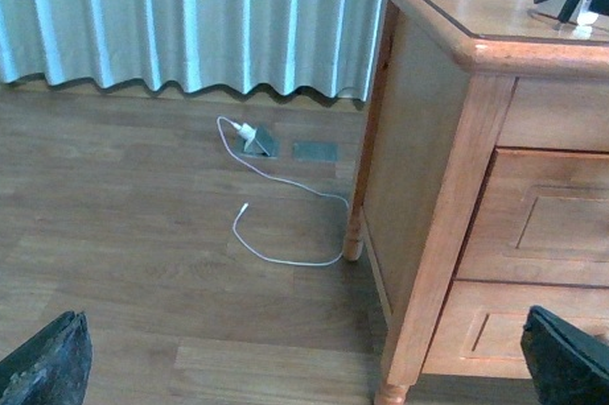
Relative move from jaws to the wooden nightstand at (445, 16)?
167 millimeters right / 0 millimeters up / 415 millimeters forward.

